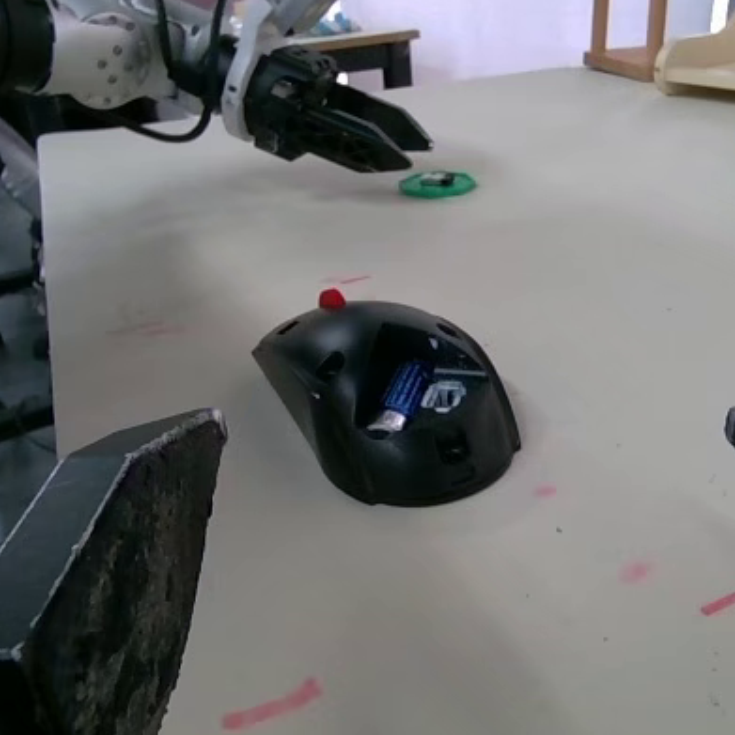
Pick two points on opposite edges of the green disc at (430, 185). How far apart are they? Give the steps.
Actual span ≈ 4.8 cm
Edge pixels: (399, 185), (476, 185)
Span in pixels = 476 − 399 = 77 px
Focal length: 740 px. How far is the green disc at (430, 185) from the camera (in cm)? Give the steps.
Distance = focal length × actual span / span in pixels = 740 × 4.8 / 77 = 46.1 cm
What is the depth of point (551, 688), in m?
0.15
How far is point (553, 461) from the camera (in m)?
0.22
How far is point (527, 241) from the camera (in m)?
0.38
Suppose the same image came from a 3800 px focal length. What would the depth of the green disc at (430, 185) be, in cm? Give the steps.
Distance = focal length × actual span / span in pixels = 3800 × 4.8 / 77 = 236.9 cm
